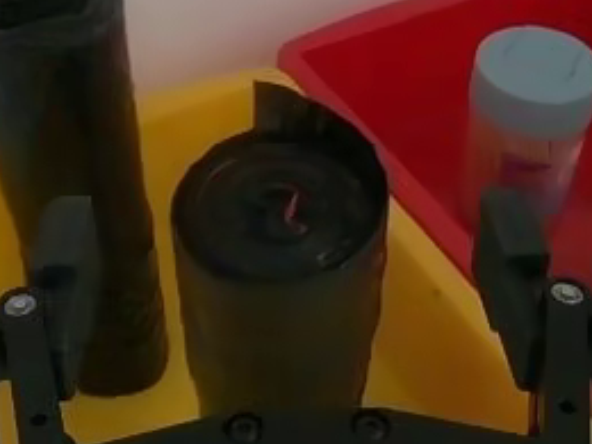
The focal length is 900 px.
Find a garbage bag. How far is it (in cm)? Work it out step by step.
Pixel: (276, 347)
Edge pixels: (175, 251), (387, 243)
Span in the image = sqrt((387 - 175)^2 + (251 - 243)^2) = 212 px
True span: about 4.3 cm
Depth = focal length * true span / span in the image = 900 * 4.3 / 212 = 18.3 cm
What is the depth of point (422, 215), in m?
0.315
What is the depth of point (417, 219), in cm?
31.5
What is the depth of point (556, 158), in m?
0.352
